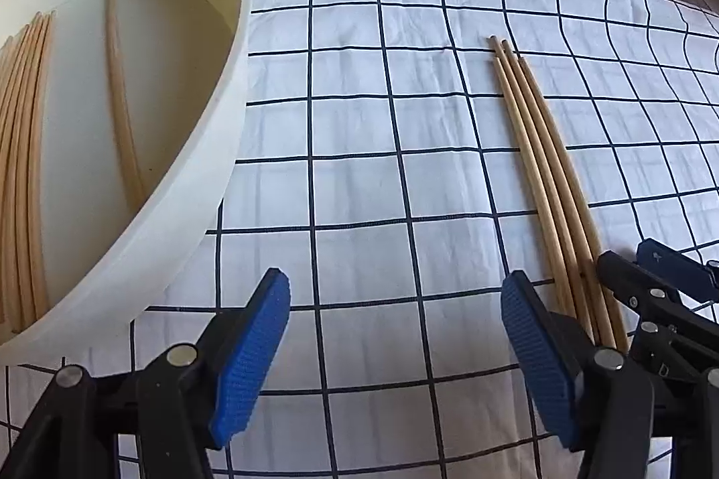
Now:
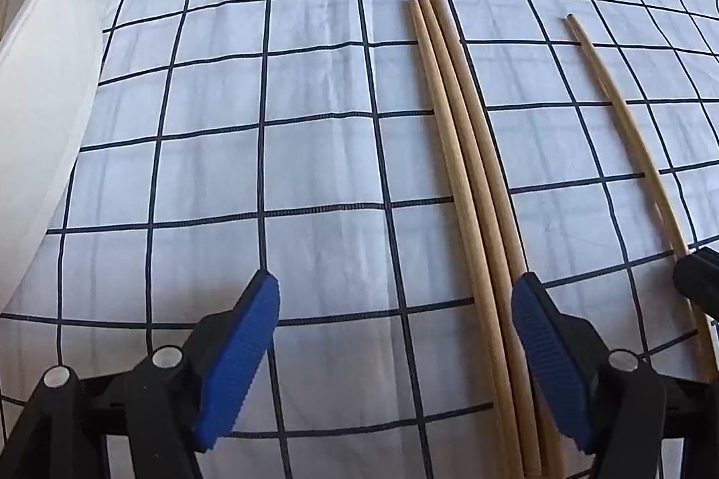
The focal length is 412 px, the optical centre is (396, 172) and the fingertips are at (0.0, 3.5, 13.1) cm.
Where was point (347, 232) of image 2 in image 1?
[472, 233]
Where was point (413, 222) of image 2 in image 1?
[513, 227]
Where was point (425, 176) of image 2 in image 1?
[518, 196]
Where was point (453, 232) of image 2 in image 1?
[538, 235]
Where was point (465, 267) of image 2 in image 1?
[548, 261]
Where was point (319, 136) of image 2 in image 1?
[445, 164]
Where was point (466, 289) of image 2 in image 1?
[549, 277]
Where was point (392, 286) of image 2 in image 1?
[503, 273]
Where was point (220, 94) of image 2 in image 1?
[360, 126]
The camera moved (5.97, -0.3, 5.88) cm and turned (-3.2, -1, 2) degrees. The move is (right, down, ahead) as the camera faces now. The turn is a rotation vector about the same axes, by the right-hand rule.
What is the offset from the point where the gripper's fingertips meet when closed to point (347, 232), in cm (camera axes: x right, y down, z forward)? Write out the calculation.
Match in image 1: (472, 233)
Lens distortion: small
Without the rotation = (472, 233) rotated by (3.2, 1, -2) degrees = (481, 207)
Disparity in x = 481 - 347 = 134 px
Pixels from centre = 481 - 396 = 85 px
Depth = (focal length · move right - pixels from centre · move ahead) / disparity = (412 · 5.97 - 85 · 5.88) / 134 = (2459.64 - 499.8) / 134 = 1959.84 / 134 = 14.6 cm
Right of the camera = (x - centre x) · depth / focal length = (347 - 396) · 14.6 / 412 = -1.7 cm
Down from the camera = (y - centre y) · depth / focal length = (232 - 172) · 14.6 / 412 = 2.1 cm
Offset = (right, down, depth) - fingertips = (-1.7, 2.1, 14.6) - (0.0, 3.5, 13.1) = (-1.7, -1.4, 1.5) cm
Would closing now pinch that exact spot? no
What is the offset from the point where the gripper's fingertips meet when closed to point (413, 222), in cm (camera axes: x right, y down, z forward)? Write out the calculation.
Match in image 1: (513, 227)
Lens distortion: small
Without the rotation = (513, 227) rotated by (3.2, 1, -2) degrees = (522, 200)
Disparity in x = 522 - 413 = 109 px
Pixels from centre = 522 - 396 = 126 px
Depth = (focal length · move right - pixels from centre · move ahead) / disparity = (412 · 5.97 - 126 · 5.88) / 109 = (2459.64 - 740.88) / 109 = 1718.76 / 109 = 15.8 cm
Right of the camera = (x - centre x) · depth / focal length = (413 - 396) · 15.8 / 412 = 0.7 cm
Down from the camera = (y - centre y) · depth / focal length = (222 - 172) · 15.8 / 412 = 1.9 cm
Offset = (right, down, depth) - fingertips = (0.7, 1.9, 15.8) - (0.0, 3.5, 13.1) = (0.7, -1.6, 2.7) cm
Would closing now pinch that exact spot? no
